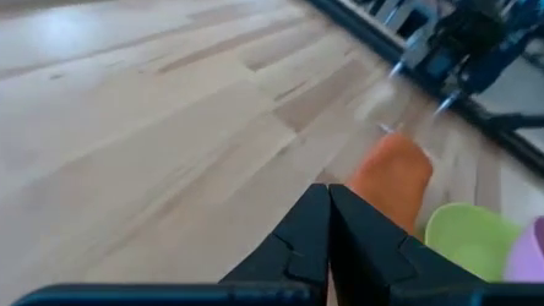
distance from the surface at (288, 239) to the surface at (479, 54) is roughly 71.9 centimetres
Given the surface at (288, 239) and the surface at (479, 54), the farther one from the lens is the surface at (479, 54).
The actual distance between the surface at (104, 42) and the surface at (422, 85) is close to 54.8 centimetres.
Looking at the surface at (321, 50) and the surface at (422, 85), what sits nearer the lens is the surface at (321, 50).
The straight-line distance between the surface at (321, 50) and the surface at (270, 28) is 9.0 centimetres.
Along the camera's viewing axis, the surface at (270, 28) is 58.7 centimetres out.
